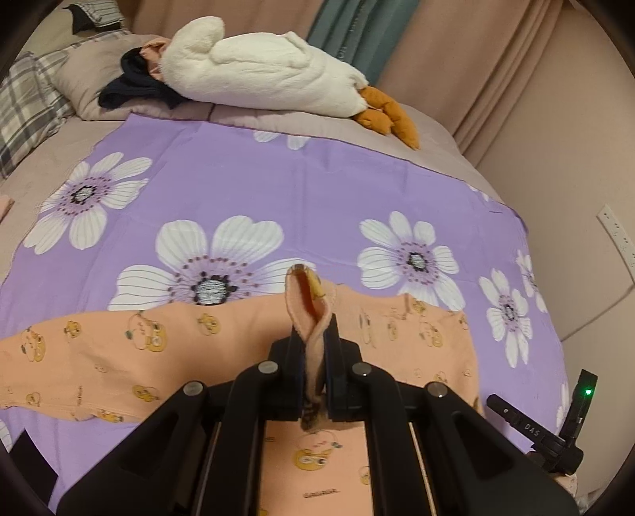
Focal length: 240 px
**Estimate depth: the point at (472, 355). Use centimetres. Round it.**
About 30 centimetres from the camera.

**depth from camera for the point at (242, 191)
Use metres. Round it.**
0.37 metres or so.

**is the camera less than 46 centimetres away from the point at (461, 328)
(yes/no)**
yes

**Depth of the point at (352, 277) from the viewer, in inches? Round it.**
The point at (352, 277) sits about 13 inches away.

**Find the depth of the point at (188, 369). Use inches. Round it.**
About 7 inches.

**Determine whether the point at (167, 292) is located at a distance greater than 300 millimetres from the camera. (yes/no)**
no

